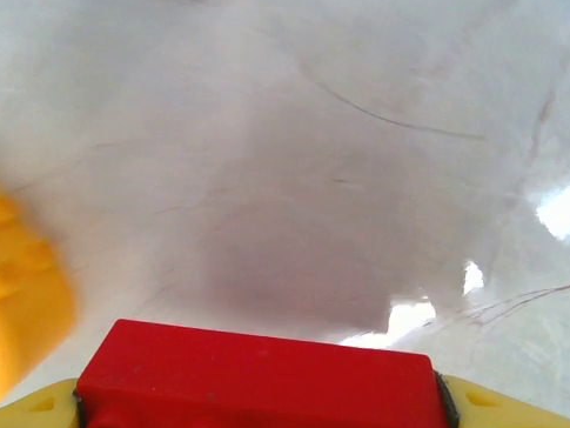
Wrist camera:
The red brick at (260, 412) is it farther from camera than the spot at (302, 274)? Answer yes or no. No.
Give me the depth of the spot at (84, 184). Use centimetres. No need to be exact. 12 cm.
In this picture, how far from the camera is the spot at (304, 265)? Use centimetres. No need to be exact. 12 cm.
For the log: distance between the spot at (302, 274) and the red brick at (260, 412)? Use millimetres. 53 mm.
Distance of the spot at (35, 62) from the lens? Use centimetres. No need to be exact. 11 cm.
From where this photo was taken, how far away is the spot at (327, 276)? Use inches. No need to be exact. 5 in.
